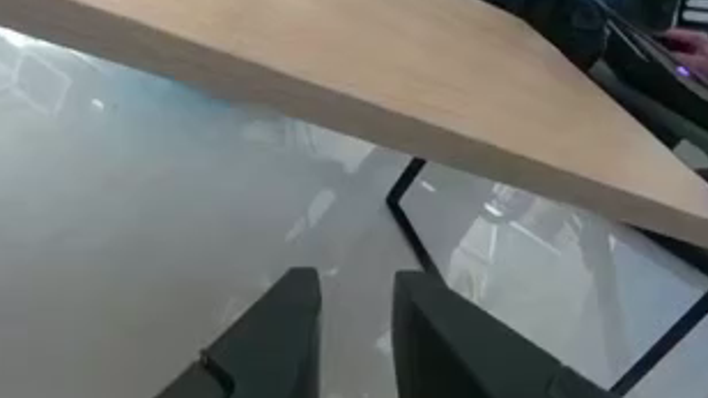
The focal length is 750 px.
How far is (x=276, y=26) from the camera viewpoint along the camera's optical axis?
0.226 meters

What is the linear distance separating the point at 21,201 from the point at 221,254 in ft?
0.277

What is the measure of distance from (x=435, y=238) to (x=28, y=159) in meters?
0.246

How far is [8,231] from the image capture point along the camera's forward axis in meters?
0.265

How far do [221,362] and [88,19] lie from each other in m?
0.121

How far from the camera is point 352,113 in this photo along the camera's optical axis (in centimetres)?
21.7

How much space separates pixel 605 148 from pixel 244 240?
0.530 feet

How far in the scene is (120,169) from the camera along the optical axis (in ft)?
1.065

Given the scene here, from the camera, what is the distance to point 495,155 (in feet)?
0.828

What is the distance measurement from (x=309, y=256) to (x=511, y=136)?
0.124 metres

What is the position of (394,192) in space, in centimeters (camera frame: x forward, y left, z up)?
(46.0, -2.3, 0.5)

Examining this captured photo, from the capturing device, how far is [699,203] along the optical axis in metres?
0.342

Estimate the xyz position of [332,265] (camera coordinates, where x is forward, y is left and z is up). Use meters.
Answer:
(0.357, 0.011, -0.032)

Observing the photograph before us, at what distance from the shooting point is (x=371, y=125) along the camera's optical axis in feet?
0.729

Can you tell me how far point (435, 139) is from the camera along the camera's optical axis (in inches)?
9.29

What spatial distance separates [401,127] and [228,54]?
2.45 inches

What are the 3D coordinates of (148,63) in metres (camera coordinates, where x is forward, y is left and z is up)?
(0.180, 0.051, 0.034)

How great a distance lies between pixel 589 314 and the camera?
48.9 cm
